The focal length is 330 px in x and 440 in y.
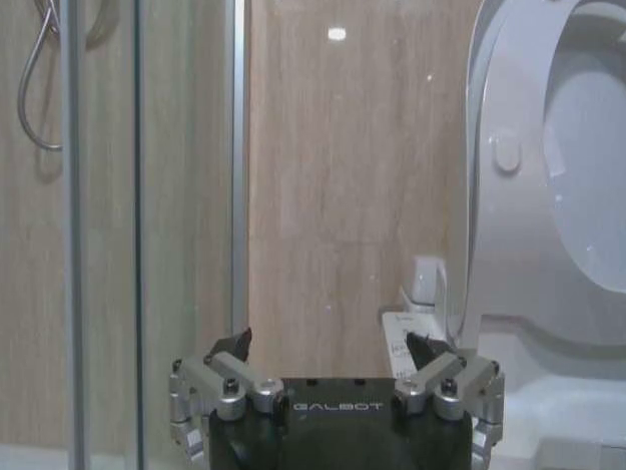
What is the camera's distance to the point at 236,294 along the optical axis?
0.689 m

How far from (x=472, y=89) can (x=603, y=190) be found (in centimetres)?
23.1

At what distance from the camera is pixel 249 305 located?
71.4 centimetres

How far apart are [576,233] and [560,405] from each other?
186 mm

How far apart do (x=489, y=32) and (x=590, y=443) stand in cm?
43.7

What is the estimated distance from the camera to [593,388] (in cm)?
44.2

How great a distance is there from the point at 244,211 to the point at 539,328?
522 millimetres

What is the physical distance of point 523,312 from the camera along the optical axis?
0.427 meters

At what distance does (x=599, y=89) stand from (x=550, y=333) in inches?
11.40

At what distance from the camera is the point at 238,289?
0.691m

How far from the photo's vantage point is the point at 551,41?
436 mm

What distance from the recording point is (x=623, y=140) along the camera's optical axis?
0.468 meters

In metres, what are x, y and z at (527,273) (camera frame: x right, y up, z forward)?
(0.275, -0.037, 0.410)

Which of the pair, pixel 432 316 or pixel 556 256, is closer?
pixel 556 256

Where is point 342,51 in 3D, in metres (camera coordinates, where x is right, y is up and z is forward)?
(0.062, 0.301, 0.708)

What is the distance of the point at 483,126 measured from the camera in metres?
0.423

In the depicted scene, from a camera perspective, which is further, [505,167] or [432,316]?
[432,316]

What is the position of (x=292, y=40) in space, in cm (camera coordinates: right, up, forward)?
(-4.6, 32.2, 71.7)

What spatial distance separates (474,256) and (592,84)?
0.295m

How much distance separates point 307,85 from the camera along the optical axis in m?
0.713
